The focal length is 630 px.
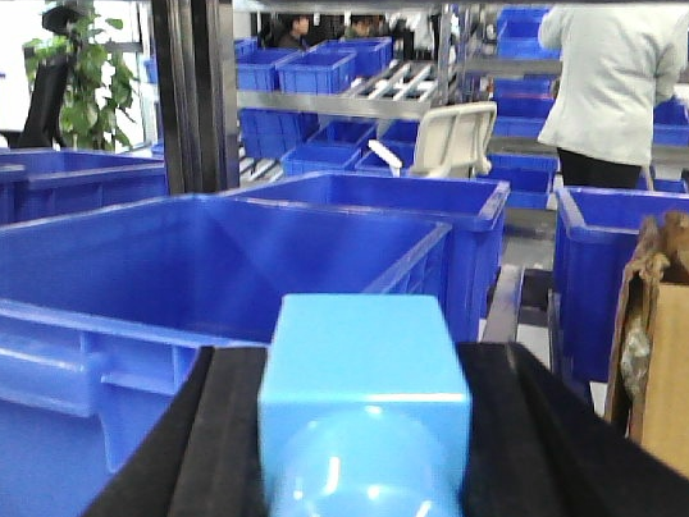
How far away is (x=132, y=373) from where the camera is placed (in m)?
0.327

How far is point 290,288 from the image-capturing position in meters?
0.739

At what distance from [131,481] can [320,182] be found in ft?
3.479

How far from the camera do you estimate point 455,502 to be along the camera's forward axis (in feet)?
0.276

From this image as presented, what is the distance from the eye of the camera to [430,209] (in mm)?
1126

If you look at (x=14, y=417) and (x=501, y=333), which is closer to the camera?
(x=14, y=417)

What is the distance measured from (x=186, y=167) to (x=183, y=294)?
35.3 cm

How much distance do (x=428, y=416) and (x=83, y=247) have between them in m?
0.556

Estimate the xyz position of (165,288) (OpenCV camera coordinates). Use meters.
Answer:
(-0.201, 0.034, 0.717)

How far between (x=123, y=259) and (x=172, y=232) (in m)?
0.086

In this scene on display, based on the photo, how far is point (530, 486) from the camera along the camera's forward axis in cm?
8.3

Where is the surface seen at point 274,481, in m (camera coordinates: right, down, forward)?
(-0.010, 0.031, 0.090)

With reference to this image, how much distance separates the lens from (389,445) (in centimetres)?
8.6

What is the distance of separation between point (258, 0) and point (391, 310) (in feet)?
3.253

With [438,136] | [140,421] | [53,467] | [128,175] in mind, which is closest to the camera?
[140,421]

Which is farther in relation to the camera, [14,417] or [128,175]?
[128,175]

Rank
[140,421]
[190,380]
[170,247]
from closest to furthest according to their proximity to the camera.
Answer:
[190,380], [140,421], [170,247]

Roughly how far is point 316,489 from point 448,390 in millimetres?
23

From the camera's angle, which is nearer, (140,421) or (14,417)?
(140,421)

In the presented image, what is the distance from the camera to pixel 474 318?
766 mm

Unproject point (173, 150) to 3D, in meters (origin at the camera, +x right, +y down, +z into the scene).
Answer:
(-0.281, -0.178, 1.031)

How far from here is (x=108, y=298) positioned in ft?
2.056

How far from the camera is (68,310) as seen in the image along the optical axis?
57.6 centimetres
